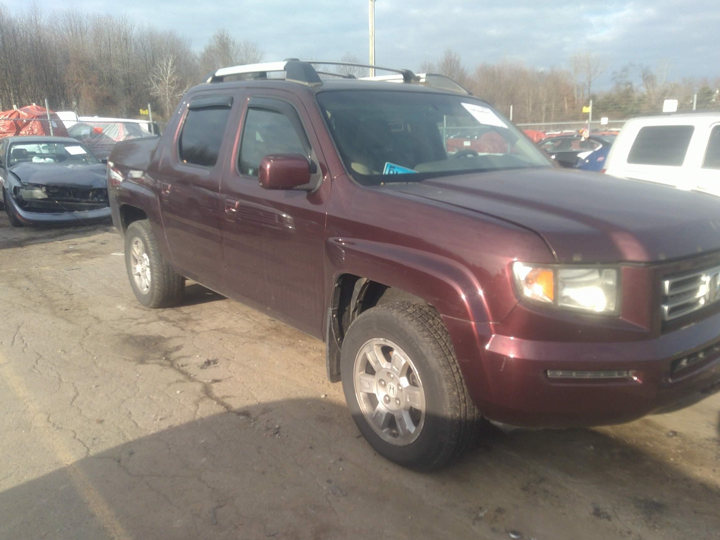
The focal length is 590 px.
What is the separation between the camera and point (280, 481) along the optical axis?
2956 mm

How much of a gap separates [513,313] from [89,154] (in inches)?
445

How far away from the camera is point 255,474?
302 centimetres

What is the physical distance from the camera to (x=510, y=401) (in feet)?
7.92

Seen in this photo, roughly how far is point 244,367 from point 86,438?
1200 millimetres

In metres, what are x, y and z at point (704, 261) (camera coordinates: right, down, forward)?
(1.50, -0.04, 2.55)

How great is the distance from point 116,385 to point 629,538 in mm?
3270

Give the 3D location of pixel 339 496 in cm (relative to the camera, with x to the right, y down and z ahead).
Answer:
(-10, 108, 282)

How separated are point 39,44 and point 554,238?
5065cm

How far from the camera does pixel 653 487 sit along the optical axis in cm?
280

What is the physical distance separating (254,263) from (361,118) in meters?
1.16

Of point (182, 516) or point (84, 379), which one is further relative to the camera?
point (84, 379)

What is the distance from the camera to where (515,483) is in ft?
9.42

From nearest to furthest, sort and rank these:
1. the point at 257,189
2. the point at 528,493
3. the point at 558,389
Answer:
the point at 558,389
the point at 528,493
the point at 257,189

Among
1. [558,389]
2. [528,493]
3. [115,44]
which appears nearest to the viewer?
[558,389]

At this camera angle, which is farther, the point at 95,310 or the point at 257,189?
the point at 95,310

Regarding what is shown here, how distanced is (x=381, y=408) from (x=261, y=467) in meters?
0.68

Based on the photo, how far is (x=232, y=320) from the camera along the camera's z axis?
17.8 ft

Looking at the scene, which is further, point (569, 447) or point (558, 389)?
point (569, 447)

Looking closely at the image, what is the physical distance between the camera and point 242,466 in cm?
309

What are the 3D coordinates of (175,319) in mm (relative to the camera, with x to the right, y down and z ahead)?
(-1685, 450, 5480)

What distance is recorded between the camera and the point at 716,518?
8.44 feet

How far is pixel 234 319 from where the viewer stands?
543cm
